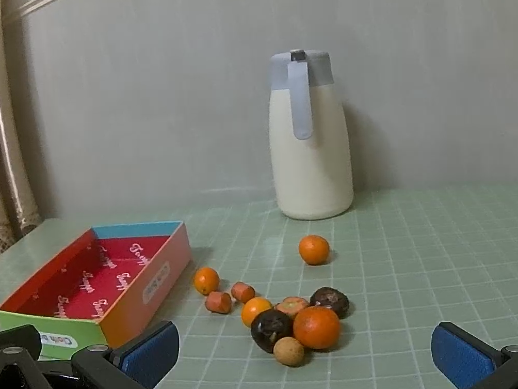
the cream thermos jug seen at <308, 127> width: 121 mm
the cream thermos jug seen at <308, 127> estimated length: 262 mm
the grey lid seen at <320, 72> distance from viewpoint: 546 mm
